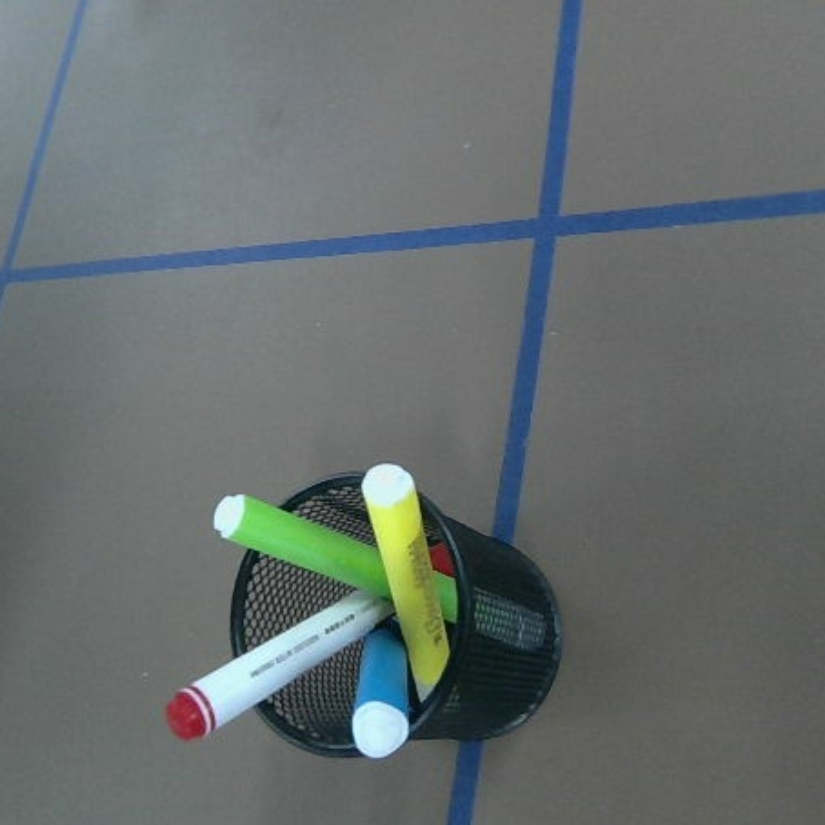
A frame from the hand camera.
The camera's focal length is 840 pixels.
[request] How do I get the blue pen at x=382, y=691 to the location of the yellow pen at x=391, y=491? Answer in camera directions: left/right, up/down, forward/back.
(1) right 0 centimeters / down 5 centimeters / forward 0 centimeters (2) right 0 centimeters / up 5 centimeters / forward 0 centimeters
[reply] (2) right 0 centimeters / up 5 centimeters / forward 0 centimeters
[request] If you start at the green pen at x=249, y=522 and move toward the blue pen at x=382, y=691 in the picture, do you go down or up?
(1) down (2) up
[reply] (1) down
[request] To place the yellow pen at x=391, y=491 at the red cap at x=184, y=713, which direction across the image would it travel, left or right?
(1) left (2) right
[reply] (1) left
[request] How do I get the green pen at x=249, y=522 to the location of the red cap at x=184, y=713? Answer in camera directions: left/right, up/down, forward/back.
(1) left 1 centimeter / up 5 centimeters / back 3 centimeters (2) left 1 centimeter / down 5 centimeters / back 3 centimeters
[reply] (2) left 1 centimeter / down 5 centimeters / back 3 centimeters
[request] Is the blue pen at x=382, y=691 too wide to fit between the fingers when they open to 3 centimeters?
(1) No (2) Yes
[reply] (1) No
